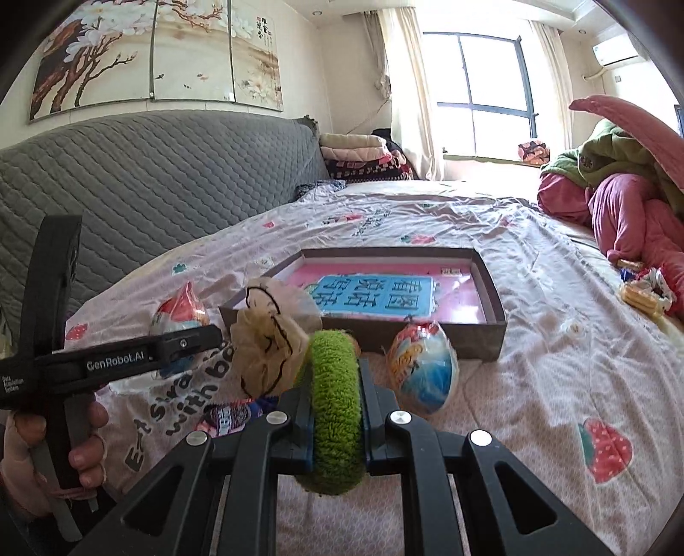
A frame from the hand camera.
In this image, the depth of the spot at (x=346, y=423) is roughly 7.7 cm.
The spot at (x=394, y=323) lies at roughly 21.4 cm from the camera.
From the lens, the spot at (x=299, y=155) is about 148.9 cm away.
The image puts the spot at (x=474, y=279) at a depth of 32.9 cm.
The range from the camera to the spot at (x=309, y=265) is 46.5 cm.
